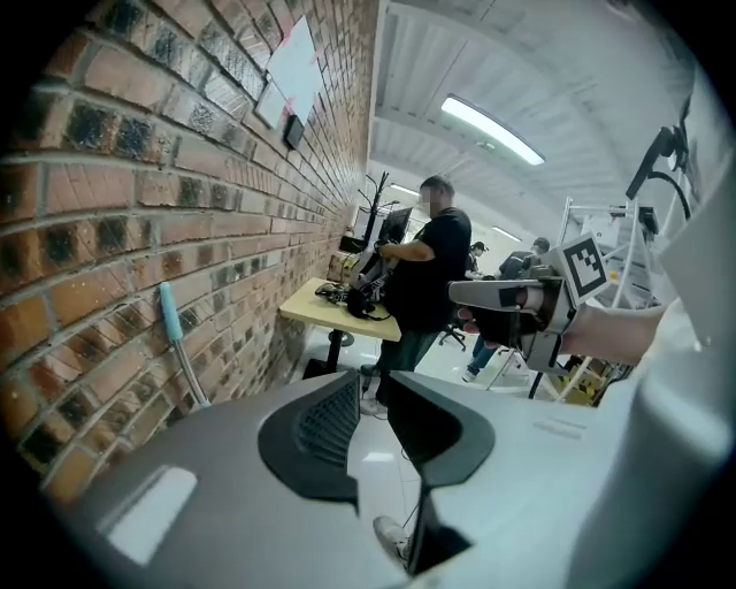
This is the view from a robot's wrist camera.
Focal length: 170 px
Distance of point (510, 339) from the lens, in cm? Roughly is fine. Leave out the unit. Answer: 19
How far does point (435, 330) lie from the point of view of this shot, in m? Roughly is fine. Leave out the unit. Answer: 0.95
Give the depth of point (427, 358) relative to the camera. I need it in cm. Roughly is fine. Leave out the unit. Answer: 201
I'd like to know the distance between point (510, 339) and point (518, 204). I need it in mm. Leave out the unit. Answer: 4798
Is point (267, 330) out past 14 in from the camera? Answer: yes
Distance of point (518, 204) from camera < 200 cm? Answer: no
